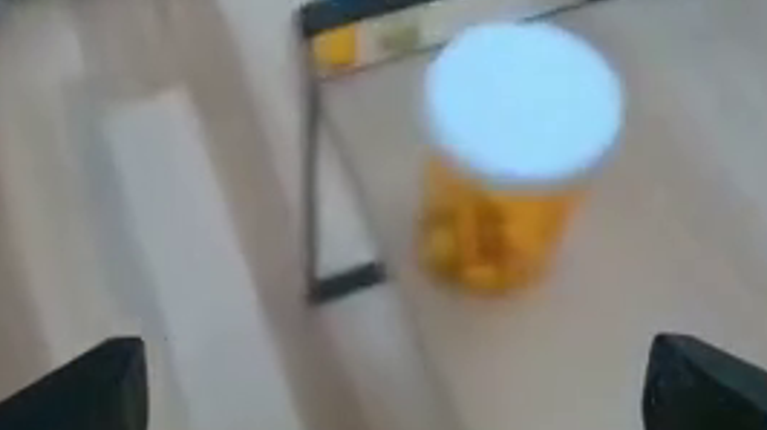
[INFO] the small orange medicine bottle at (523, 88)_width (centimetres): 3.8
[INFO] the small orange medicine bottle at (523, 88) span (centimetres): 7.3
